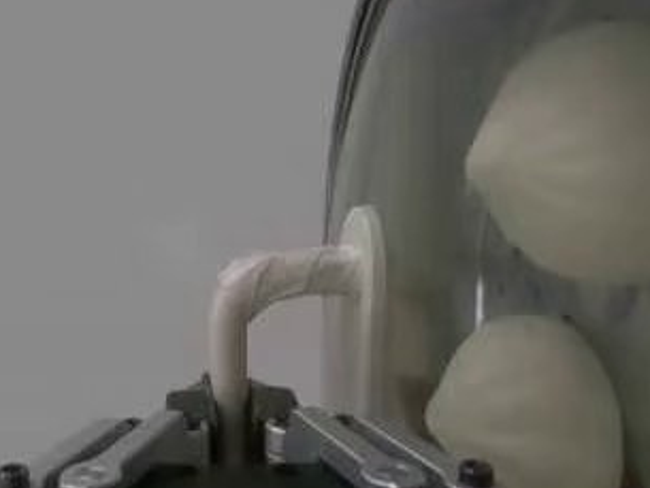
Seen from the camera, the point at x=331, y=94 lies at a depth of 57.2 cm.
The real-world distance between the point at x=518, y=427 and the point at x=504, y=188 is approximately 7.9 cm.
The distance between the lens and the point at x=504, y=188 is 25.3 cm.
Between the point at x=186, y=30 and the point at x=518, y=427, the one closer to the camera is the point at x=518, y=427.
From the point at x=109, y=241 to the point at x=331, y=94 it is 21.2 cm.
